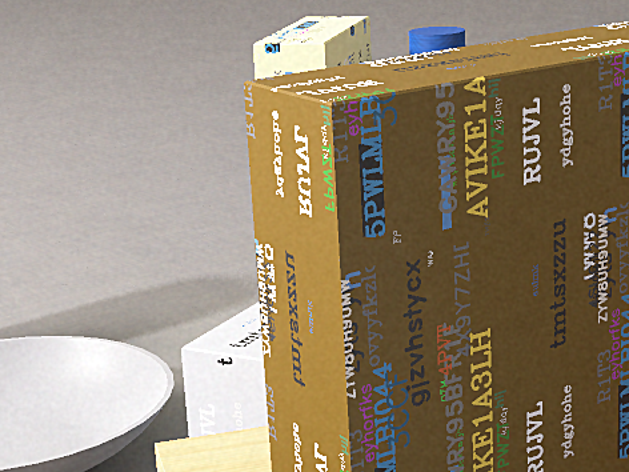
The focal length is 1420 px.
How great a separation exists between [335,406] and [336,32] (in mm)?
306

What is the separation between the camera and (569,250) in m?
0.478

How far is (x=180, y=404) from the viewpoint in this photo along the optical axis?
0.715m

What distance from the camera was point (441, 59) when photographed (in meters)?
0.478

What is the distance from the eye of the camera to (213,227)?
102.4cm

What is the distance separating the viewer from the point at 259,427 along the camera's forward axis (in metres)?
0.570

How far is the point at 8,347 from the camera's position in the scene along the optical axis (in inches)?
28.74

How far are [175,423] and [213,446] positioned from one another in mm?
141

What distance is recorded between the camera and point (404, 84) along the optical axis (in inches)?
17.20

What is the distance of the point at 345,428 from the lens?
44.6 centimetres

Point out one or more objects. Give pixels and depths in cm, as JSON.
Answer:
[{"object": "bowl", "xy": [7, 408], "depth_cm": 71.0}, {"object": "box", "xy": [488, 326], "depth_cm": 46.6}]

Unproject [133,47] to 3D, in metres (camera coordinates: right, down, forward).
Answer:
(-0.235, -0.246, 1.869)

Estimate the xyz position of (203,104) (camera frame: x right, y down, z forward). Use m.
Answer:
(-0.114, -0.135, 1.469)
